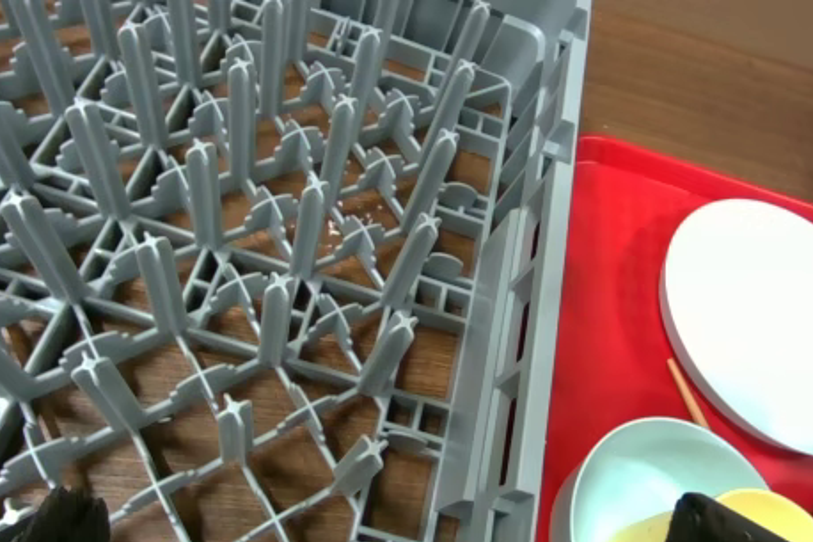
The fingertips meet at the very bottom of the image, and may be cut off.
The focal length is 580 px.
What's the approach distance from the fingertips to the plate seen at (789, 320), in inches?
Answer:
11.3 inches
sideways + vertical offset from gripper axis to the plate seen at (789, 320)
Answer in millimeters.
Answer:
right by 277 millimeters, then down by 102 millimeters
